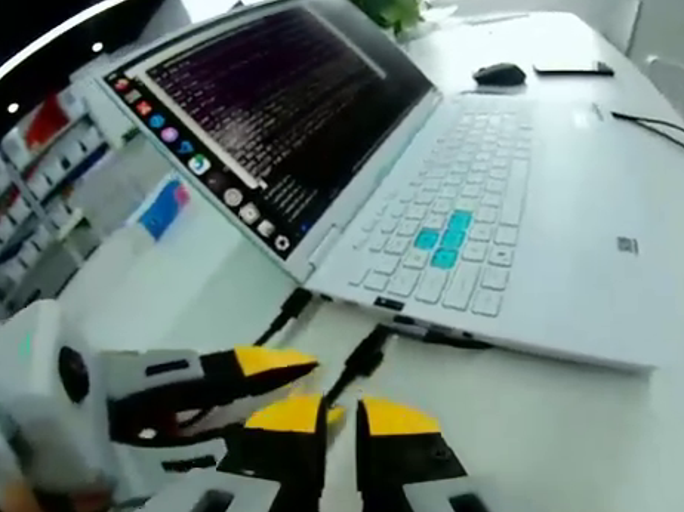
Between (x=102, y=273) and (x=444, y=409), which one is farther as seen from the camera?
(x=102, y=273)

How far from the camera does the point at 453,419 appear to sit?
14.3 cm

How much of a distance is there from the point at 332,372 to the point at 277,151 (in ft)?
0.560

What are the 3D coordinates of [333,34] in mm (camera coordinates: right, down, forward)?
(-10, -264, 308)

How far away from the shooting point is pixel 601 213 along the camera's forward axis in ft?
0.549

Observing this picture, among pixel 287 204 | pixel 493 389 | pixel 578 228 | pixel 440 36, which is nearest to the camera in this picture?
pixel 493 389

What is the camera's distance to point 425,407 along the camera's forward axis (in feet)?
0.508

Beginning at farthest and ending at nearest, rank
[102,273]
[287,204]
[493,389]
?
[102,273]
[287,204]
[493,389]

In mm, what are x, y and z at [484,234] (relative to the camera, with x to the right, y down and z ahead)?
(97, -14, 198)

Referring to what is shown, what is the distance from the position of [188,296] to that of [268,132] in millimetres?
205

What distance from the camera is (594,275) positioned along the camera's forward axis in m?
0.143

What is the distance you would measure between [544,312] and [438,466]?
0.118 metres

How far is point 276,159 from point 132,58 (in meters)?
0.162

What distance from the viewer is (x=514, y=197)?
211 mm

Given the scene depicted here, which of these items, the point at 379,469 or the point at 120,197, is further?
the point at 120,197

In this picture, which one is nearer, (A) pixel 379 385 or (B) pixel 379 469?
(B) pixel 379 469

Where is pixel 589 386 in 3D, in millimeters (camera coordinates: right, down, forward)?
(133, 71, 118)

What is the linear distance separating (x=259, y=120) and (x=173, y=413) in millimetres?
224

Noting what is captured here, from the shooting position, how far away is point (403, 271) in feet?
0.666

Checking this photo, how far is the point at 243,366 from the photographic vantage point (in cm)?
16.1

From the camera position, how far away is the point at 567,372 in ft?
0.429

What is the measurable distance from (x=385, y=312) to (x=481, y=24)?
152.1 cm

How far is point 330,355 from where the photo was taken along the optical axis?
0.669 feet
